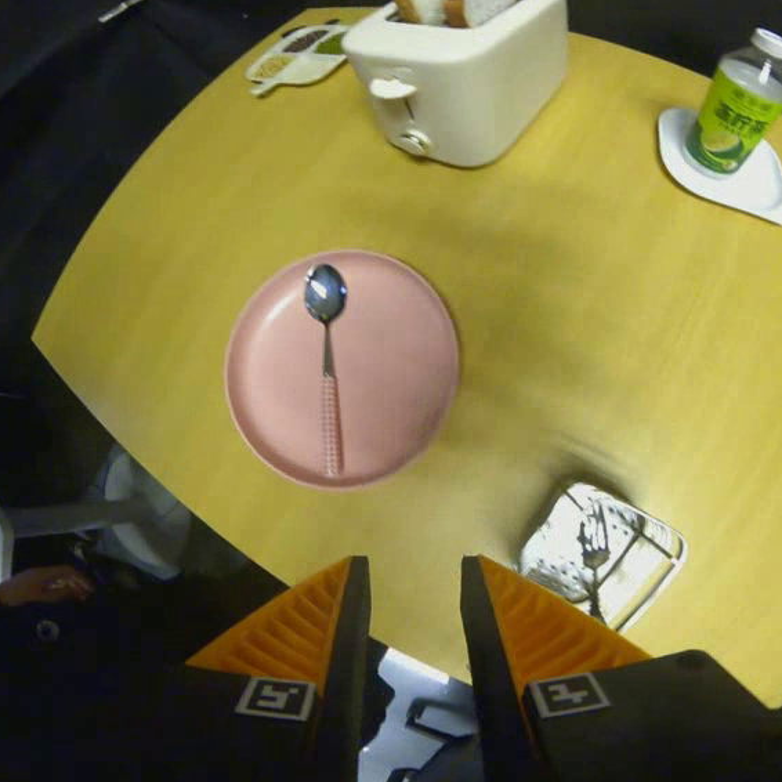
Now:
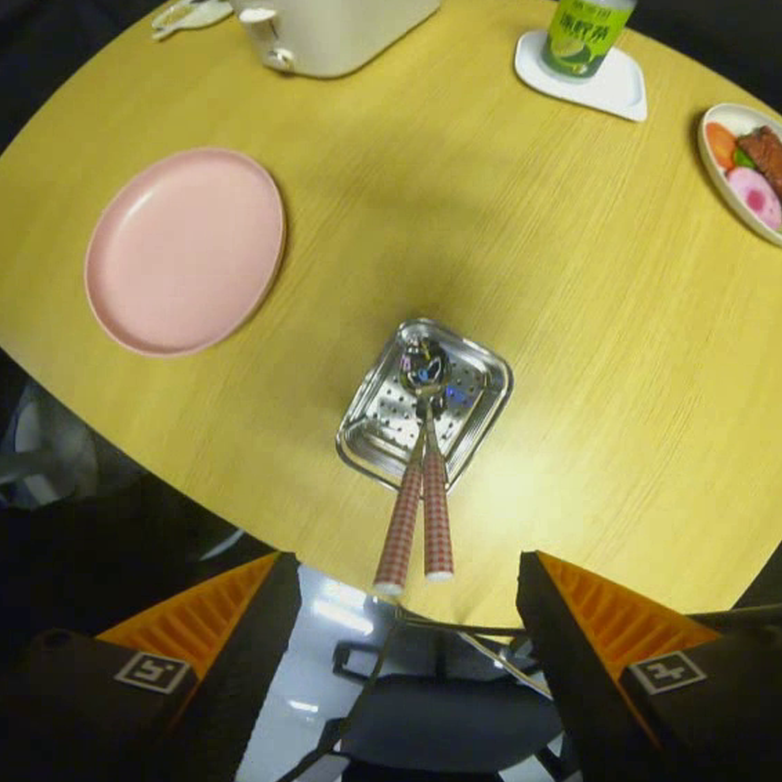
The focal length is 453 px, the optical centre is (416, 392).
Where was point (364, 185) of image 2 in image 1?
[525, 304]
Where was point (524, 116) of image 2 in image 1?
[678, 223]
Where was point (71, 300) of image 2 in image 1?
[197, 398]
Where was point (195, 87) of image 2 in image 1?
[315, 163]
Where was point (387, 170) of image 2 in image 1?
[548, 287]
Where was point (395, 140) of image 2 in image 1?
[553, 250]
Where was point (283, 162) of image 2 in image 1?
[437, 269]
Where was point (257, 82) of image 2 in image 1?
[386, 164]
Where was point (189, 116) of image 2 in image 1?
[315, 200]
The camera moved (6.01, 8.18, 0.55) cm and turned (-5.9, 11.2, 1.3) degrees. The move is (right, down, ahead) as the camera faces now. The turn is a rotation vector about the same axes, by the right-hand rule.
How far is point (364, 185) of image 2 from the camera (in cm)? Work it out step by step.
In image 1: (525, 304)
Lens distortion: too large to triangulate
Depth ≈ 34.3 cm
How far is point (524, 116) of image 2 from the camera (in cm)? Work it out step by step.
In image 1: (678, 223)
Lens distortion: too large to triangulate
Depth ≈ 32.9 cm
